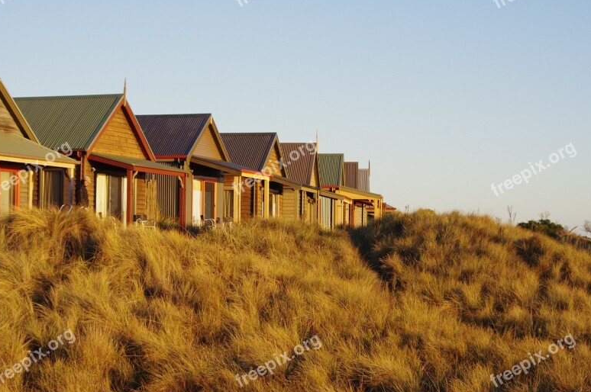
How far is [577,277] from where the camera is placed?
15457 millimetres

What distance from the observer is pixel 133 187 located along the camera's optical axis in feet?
68.8

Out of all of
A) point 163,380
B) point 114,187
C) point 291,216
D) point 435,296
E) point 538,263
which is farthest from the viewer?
point 291,216

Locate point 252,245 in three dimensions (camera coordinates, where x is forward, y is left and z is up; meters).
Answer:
(14.38, 0.86, -0.99)

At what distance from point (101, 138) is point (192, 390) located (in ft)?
42.6

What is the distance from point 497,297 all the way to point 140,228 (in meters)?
6.91

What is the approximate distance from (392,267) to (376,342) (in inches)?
222

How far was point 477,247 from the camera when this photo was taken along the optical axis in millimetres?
16789

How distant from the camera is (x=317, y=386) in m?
8.51

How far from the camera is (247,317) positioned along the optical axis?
10.4 meters

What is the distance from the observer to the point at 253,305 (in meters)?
10.9

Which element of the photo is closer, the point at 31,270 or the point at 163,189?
the point at 31,270

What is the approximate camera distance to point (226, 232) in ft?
48.1

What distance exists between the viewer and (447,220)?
1844cm

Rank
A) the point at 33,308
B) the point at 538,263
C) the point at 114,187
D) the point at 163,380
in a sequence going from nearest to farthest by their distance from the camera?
1. the point at 163,380
2. the point at 33,308
3. the point at 538,263
4. the point at 114,187

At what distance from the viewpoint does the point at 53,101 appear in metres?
21.8

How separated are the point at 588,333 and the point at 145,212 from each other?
14716mm

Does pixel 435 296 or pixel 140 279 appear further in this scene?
pixel 435 296

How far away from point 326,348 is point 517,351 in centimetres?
265

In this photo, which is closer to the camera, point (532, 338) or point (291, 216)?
point (532, 338)

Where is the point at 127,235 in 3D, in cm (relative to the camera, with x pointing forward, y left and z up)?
(1297, 303, -71)

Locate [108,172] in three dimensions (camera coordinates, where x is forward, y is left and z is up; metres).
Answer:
(20.59, 5.38, 0.67)

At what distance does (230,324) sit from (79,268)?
119 inches
